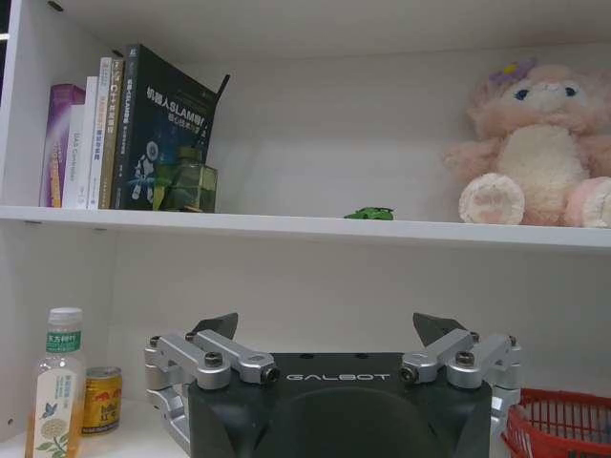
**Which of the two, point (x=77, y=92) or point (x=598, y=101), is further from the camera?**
point (x=77, y=92)

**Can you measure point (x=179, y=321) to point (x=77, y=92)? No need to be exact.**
approx. 17 inches

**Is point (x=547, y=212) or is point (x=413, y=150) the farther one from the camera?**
point (x=413, y=150)

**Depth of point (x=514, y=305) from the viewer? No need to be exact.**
approx. 23 inches

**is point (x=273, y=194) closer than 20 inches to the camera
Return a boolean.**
false

